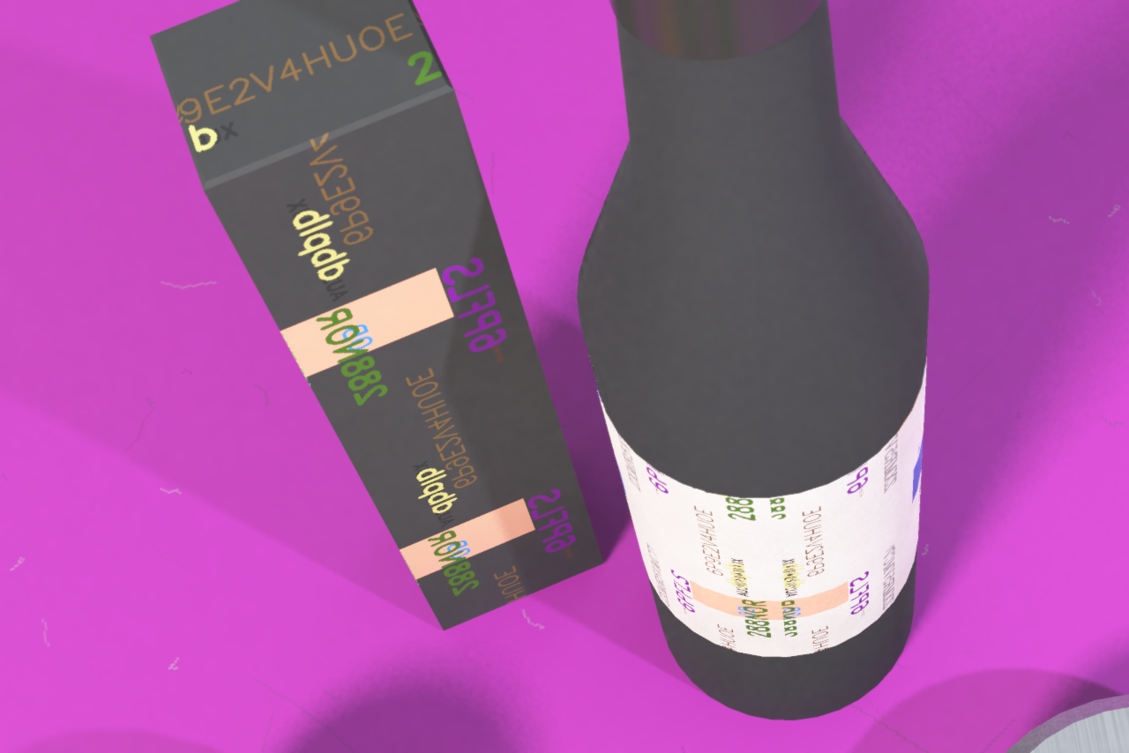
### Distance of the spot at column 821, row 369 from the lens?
~284mm

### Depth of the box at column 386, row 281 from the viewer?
~313mm

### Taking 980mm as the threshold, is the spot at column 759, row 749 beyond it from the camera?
nope

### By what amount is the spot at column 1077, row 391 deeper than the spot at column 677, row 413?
~147mm

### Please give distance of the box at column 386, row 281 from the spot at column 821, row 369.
~79mm

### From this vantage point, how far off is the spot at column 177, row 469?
~467mm

